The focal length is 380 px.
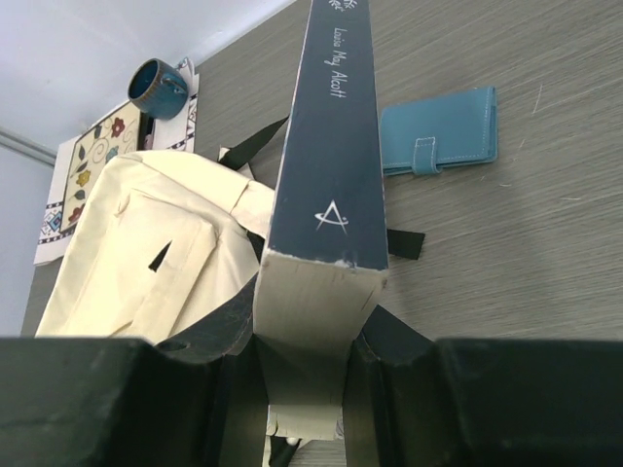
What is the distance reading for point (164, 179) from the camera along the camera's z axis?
0.475 m

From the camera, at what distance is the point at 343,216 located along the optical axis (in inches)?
3.13

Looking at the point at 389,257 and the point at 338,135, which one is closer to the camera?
the point at 338,135

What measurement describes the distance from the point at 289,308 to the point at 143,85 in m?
0.648

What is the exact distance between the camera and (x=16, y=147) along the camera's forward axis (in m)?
0.808

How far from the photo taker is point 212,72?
607 mm

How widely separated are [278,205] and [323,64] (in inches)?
2.26

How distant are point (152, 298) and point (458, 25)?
416mm

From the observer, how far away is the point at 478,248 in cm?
30.8

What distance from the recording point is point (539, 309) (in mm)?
273

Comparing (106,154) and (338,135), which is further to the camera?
(106,154)

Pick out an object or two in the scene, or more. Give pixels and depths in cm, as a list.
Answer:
- teal wallet (438, 131): 33.7 cm
- dark-blue-spined book (331, 126): 9.7 cm

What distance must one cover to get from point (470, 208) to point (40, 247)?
2.526 feet

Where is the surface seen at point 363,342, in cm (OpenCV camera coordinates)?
(1.1, 2.3, 8.0)

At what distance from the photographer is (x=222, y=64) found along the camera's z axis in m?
0.598

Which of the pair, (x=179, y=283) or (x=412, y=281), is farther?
(x=179, y=283)

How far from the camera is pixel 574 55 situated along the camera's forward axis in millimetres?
315

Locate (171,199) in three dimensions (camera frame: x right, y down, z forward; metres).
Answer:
(-0.165, -0.039, 0.445)
